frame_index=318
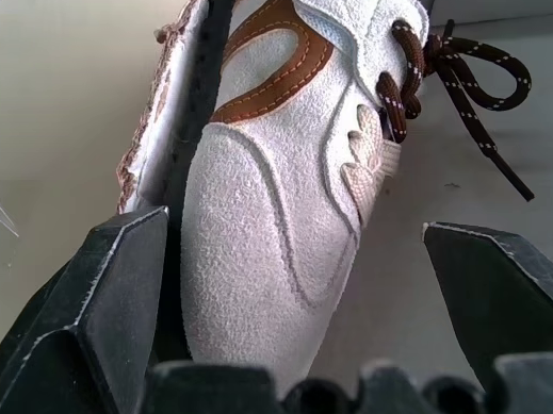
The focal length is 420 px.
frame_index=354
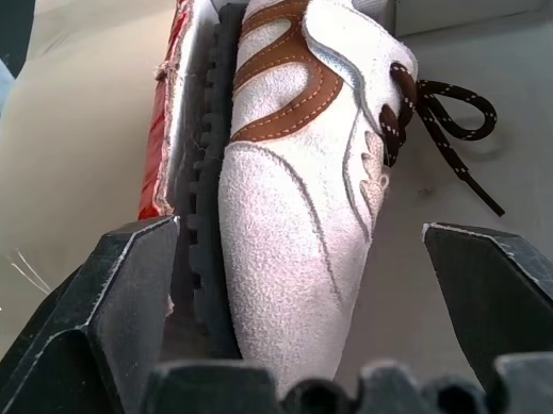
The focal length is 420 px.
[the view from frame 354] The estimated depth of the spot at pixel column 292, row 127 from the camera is 12.4 cm.
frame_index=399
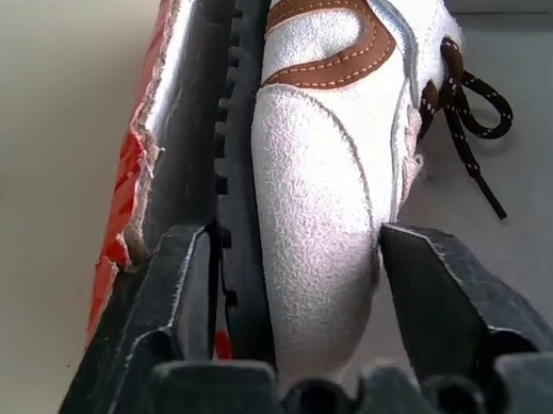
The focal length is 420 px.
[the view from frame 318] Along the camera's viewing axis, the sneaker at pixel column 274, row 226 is 9.5 cm out.
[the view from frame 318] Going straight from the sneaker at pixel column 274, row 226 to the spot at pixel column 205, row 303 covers 2.3 cm.
